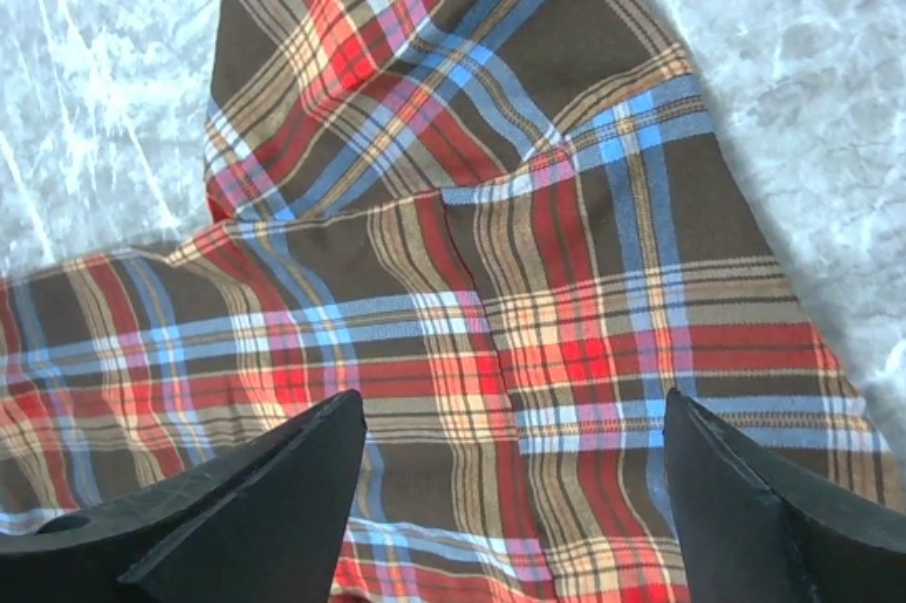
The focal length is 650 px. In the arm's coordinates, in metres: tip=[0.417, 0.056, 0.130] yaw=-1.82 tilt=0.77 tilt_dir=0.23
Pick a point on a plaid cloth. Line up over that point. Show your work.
Plaid cloth: pixel (489, 227)
Where the gripper would land: (646, 318)
Offset right in the image ≈ -0.064 m
Offset up in the image ≈ 0.034 m
Image right, in the arm's axes = (cos(yaw), sin(yaw)) = (cos(-1.82), sin(-1.82)) = (-0.247, -0.969)
Image up, in the arm's axes = (-sin(yaw), cos(yaw)) = (0.969, -0.247)
Move = offset right × image right + offset up × image up = -0.064 × (-0.247, -0.969) + 0.034 × (0.969, -0.247) = (0.049, 0.054) m
New position = tip + move = (0.417, 0.056) + (0.049, 0.054) = (0.466, 0.110) m
Length of the move = √(0.049² + 0.054²) = 0.073 m
Lined up to begin with (within 0.02 m)? 0.073 ≥ 0.02, so no
